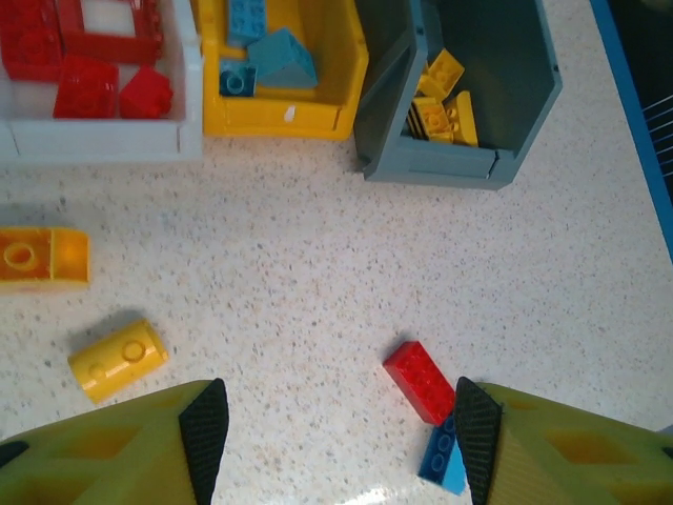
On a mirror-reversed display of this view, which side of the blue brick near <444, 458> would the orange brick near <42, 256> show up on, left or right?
right

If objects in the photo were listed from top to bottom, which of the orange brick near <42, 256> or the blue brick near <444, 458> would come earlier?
the orange brick

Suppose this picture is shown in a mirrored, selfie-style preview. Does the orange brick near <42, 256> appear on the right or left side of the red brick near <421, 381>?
right

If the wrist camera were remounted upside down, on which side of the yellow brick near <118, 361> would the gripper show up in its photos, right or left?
left

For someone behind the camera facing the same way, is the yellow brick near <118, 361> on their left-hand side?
yes

